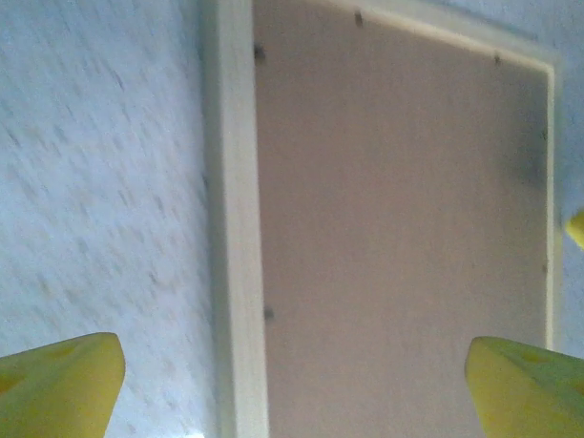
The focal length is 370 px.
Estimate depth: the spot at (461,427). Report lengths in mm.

324

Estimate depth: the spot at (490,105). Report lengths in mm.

330

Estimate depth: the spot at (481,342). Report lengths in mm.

88

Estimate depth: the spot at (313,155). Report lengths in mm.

232

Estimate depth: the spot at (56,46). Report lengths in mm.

159

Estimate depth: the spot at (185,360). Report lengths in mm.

193

